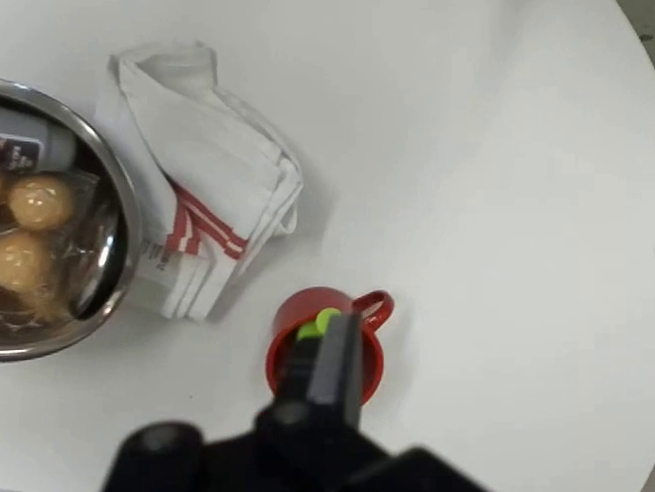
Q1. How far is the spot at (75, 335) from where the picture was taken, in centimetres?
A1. The depth is 54.5 centimeters.

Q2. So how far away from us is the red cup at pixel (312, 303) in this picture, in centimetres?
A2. Somewhere near 62.2 centimeters.

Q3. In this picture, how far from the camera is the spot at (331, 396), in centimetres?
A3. I'd say 12.4 centimeters.

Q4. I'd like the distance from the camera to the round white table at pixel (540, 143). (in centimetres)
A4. About 61.7 centimeters.

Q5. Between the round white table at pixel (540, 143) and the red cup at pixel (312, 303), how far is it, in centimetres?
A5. Straight line: 24.1 centimeters.

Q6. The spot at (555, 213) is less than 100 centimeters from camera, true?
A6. Yes

